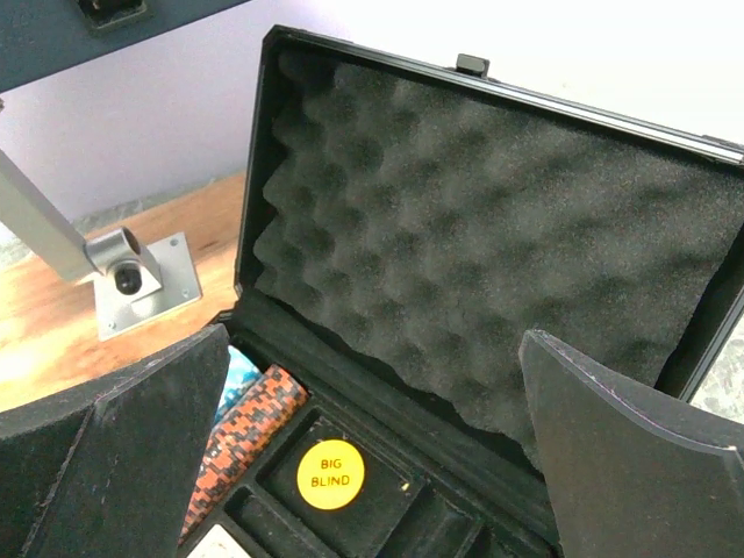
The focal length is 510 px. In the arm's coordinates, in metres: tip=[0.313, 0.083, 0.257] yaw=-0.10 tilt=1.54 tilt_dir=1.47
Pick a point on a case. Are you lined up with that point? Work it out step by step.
Case: at (452, 496)
Spot straight below the gripper: (448, 526)
Error right in the image ~ 0.005 m
Error up in the image ~ 0.015 m
Image right, in the arm's axes = (cos(yaw), sin(yaw)) = (cos(-0.10), sin(-0.10)) = (0.995, -0.100)
Image up, in the arm's axes = (-sin(yaw), cos(yaw)) = (0.100, 0.995)
Move = error right * image right + error up * image up = 0.005 * (0.995, -0.100) + 0.015 * (0.100, 0.995) = (0.006, 0.014) m
New position = tip + move = (0.313, 0.083) + (0.006, 0.014) = (0.319, 0.097) m
Length of the move = sqrt(0.006**2 + 0.014**2) = 0.015 m
Lined up (within 0.02 m)? 0.015 < 0.02, so yes
